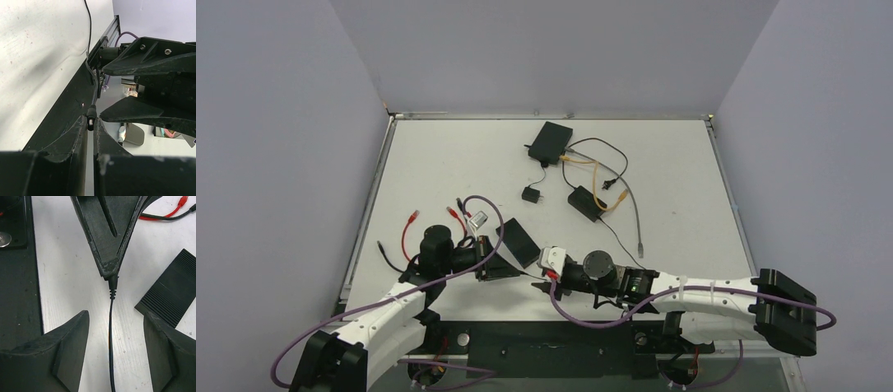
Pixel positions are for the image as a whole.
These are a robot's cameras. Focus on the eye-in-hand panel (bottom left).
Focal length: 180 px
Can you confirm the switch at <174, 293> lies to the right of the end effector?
yes

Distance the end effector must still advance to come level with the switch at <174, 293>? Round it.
About 10 cm.

